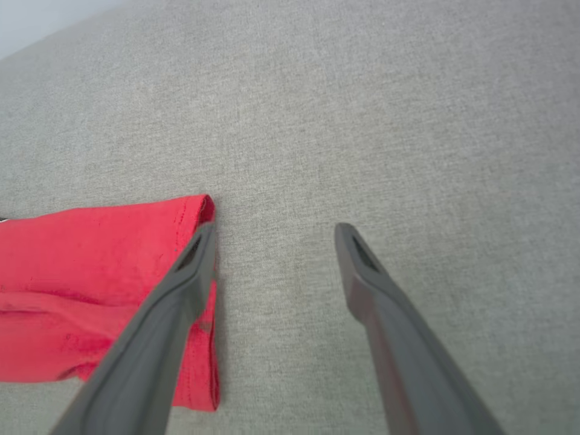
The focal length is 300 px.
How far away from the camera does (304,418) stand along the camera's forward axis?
161mm

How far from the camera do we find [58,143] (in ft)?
0.845

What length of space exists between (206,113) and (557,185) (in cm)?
22.7

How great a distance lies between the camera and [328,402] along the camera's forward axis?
0.160 metres

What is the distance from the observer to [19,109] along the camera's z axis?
299mm

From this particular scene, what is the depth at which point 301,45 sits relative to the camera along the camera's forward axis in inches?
9.01

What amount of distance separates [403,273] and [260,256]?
82 millimetres

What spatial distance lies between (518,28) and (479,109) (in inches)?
2.82

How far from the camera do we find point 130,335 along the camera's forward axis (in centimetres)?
6.5

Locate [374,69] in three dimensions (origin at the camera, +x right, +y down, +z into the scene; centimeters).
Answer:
(5.9, -10.3, 20.7)

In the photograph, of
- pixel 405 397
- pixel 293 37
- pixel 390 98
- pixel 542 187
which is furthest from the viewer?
pixel 293 37

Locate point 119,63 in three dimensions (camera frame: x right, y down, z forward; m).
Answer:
(-0.168, -0.153, 0.279)

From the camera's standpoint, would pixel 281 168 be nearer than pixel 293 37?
Yes

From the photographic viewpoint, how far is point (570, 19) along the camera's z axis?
7.63 inches

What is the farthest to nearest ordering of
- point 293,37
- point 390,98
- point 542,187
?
point 293,37 > point 390,98 > point 542,187

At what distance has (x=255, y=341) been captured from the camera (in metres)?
0.174

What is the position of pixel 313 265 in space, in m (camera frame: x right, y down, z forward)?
(0.014, 0.028, 0.177)

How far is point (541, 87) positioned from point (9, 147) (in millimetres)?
448

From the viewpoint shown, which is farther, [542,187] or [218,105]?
[218,105]

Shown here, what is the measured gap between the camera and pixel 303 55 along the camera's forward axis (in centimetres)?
22.4

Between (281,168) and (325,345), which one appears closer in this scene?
(325,345)

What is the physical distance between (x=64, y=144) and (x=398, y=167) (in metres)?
0.282

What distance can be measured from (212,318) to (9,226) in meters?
0.203
